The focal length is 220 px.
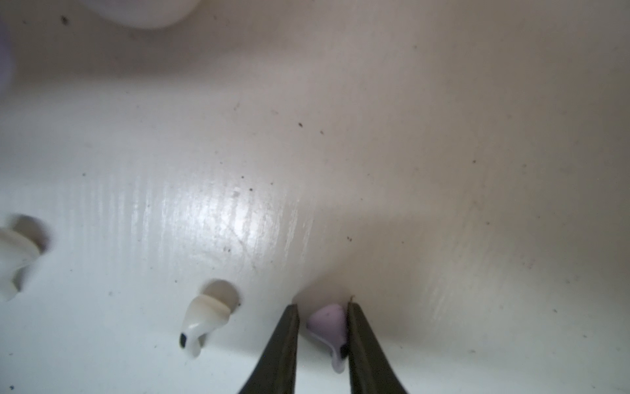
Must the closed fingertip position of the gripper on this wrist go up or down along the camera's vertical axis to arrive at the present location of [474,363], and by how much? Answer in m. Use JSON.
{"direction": "down", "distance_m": 0.026}

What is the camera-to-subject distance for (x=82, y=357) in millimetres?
97

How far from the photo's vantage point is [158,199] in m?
0.09

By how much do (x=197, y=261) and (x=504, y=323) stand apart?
14.0cm

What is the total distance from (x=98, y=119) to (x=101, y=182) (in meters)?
0.02

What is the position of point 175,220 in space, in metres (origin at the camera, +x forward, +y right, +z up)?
(0.088, -0.058, -0.010)

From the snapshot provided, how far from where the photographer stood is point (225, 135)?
0.08m

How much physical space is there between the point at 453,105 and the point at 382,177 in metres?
0.04

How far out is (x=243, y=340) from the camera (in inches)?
3.98

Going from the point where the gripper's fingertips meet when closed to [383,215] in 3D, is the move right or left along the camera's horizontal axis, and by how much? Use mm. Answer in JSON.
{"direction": "right", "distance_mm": 26}

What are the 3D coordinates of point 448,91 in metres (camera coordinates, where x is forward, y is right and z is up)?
(0.083, 0.048, 0.036)

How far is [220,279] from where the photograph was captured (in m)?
0.10

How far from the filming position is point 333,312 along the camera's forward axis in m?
0.09

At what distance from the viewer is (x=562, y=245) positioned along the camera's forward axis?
95 millimetres

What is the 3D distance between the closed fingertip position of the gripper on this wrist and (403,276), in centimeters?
4.0

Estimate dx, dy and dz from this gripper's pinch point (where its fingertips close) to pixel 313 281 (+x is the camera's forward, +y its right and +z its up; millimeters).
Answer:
(2, -3, 14)

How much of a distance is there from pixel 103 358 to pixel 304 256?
0.324ft

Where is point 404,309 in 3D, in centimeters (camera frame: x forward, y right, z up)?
(10.0, 3.9, -4.9)

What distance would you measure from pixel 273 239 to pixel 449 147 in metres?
0.08

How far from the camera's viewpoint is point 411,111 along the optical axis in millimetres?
84

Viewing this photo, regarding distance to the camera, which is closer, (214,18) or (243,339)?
(214,18)

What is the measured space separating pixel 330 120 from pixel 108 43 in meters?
0.08

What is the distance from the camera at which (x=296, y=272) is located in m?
0.10

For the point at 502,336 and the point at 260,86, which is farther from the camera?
the point at 502,336
